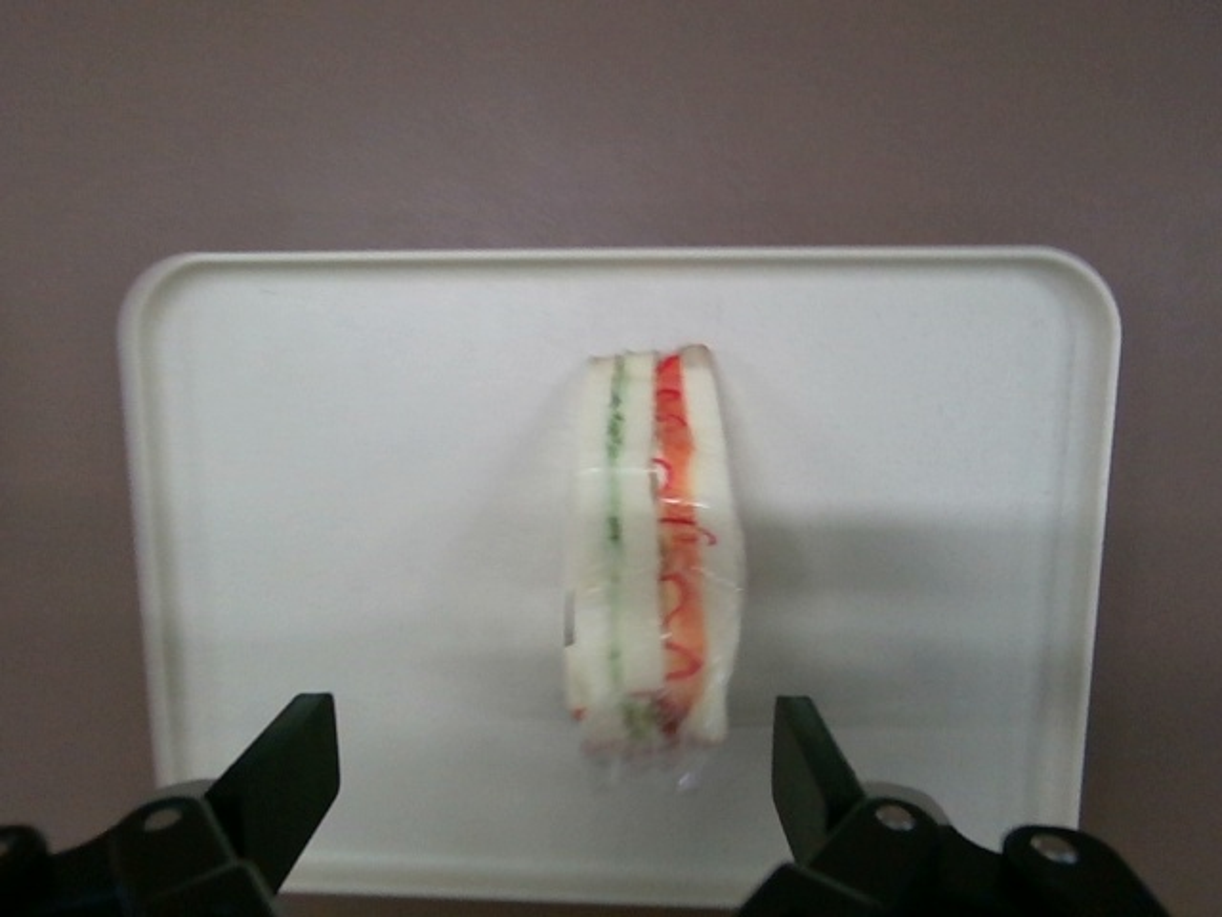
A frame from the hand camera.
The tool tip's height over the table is 13.5 cm.
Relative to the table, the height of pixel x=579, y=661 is 7.8 cm.
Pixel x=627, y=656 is 7.9 cm above the table.
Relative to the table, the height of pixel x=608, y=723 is 8.1 cm.
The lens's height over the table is 29.0 cm.
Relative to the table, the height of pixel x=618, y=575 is 7.4 cm.
